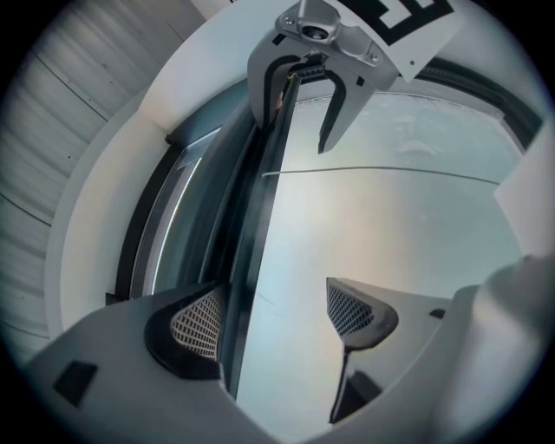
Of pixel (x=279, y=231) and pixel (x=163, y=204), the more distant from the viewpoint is pixel (x=163, y=204).
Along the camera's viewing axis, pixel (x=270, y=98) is 102 mm out.
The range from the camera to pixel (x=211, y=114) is 421 mm.
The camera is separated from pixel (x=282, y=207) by 196 mm.
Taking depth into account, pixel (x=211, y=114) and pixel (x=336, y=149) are 544 mm apart.
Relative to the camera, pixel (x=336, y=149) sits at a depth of 196 mm.
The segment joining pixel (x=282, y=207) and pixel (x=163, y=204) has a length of 628 mm.
